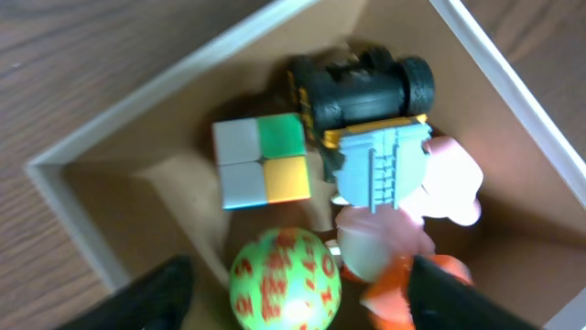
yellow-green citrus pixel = Yellow-green citrus not found.
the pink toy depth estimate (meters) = 0.161
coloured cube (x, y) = x=263, y=159
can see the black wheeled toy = Y.
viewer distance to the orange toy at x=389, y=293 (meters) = 0.155
